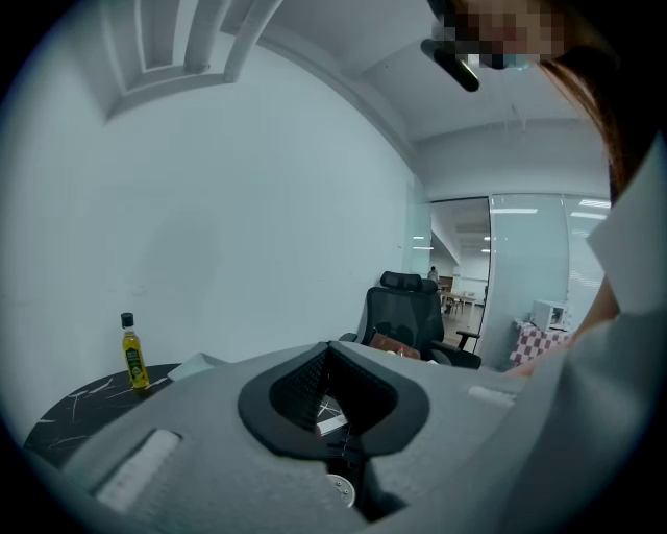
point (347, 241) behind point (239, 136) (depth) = 521 mm
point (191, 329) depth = 520 mm
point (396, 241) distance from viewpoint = 1572 mm
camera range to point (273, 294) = 769 mm
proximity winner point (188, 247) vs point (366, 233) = point (188, 247)
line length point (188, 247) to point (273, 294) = 446 mm
